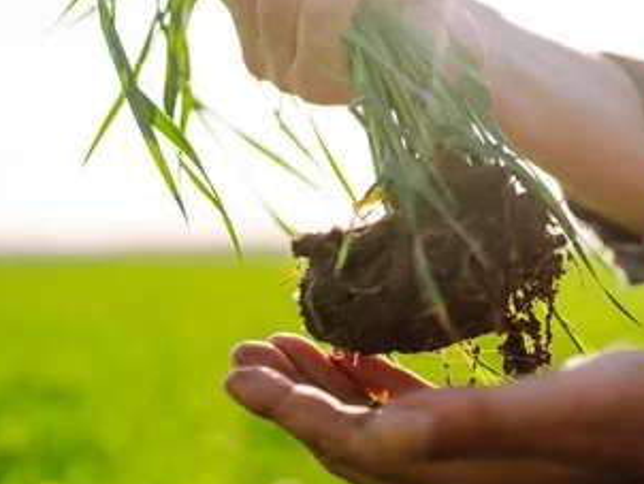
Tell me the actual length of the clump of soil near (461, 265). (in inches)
3.9

